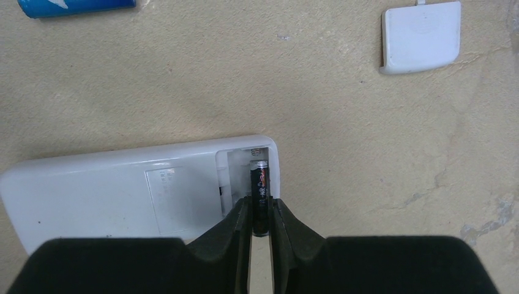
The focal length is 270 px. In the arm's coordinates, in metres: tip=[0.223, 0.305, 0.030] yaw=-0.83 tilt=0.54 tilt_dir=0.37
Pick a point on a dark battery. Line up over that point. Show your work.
Dark battery: pixel (260, 179)
Spot straight below the gripper: (261, 197)
Offset right in the image ≈ -0.001 m
Offset up in the image ≈ 0.013 m
Image right, in the arm's axes = (cos(yaw), sin(yaw)) = (cos(-0.83), sin(-0.83)) = (0.675, -0.738)
Image up, in the arm's axes = (-sin(yaw), cos(yaw)) = (0.738, 0.675)
Move = offset right * image right + offset up * image up = -0.001 * (0.675, -0.738) + 0.013 * (0.738, 0.675) = (0.009, 0.010) m
Target = tip + move = (0.223, 0.305) + (0.009, 0.010) = (0.232, 0.315) m
Distance to move = sqrt(0.009^2 + 0.010^2) = 0.013 m
Lined up already (within 0.02 m)? 0.013 < 0.02, so yes
